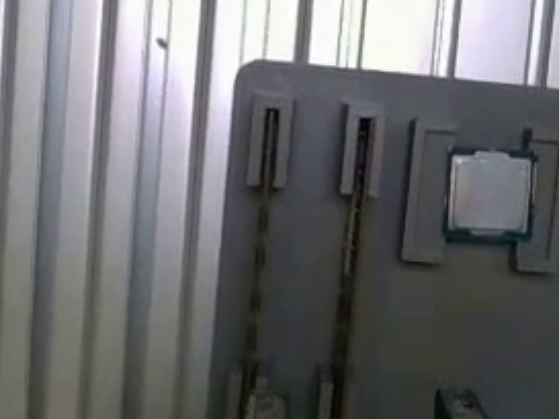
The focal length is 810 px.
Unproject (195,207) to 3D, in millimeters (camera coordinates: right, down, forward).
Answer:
(-35, -1, 340)

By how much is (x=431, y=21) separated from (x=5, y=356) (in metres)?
0.23

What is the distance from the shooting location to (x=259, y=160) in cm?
31.0

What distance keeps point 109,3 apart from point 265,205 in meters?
0.10

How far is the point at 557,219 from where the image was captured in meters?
0.32

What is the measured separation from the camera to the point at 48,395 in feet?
1.14

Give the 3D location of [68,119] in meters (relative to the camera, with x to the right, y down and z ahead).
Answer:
(-0.087, -0.037, 0.336)

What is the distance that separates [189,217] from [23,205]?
0.07 meters

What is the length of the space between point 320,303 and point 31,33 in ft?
0.53

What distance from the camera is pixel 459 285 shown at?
33.5 cm

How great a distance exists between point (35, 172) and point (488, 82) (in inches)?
7.49

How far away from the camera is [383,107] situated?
12.81 inches

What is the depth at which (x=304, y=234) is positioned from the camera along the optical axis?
33.1 centimetres

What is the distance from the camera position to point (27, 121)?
33.6 cm

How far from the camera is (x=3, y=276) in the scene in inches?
13.49

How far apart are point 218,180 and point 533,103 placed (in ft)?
0.44

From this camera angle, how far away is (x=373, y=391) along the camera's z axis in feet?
1.11

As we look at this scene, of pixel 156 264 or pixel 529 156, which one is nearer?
pixel 529 156

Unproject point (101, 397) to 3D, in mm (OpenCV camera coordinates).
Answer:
(-76, 80, 349)
